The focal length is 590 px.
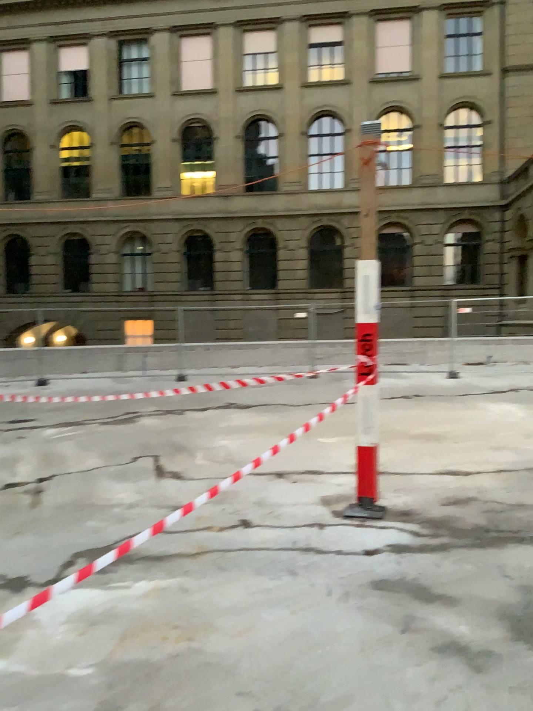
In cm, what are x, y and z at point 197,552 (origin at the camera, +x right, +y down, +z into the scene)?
(-46, 138, 397)

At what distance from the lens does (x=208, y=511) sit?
15.6ft

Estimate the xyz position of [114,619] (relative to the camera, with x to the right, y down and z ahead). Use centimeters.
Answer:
(-80, 144, 313)

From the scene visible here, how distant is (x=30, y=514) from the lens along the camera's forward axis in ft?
15.5

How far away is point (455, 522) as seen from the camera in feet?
14.4

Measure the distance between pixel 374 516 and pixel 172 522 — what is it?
156 centimetres

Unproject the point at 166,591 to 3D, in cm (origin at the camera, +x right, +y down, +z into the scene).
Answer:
(-57, 141, 342)

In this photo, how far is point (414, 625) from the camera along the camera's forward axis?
2924mm

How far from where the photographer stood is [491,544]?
3936 mm

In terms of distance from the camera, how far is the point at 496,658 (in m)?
2.63

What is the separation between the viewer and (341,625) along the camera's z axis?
116 inches

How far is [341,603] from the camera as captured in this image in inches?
125

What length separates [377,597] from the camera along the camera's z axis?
3.23 meters

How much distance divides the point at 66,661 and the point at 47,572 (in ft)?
3.59
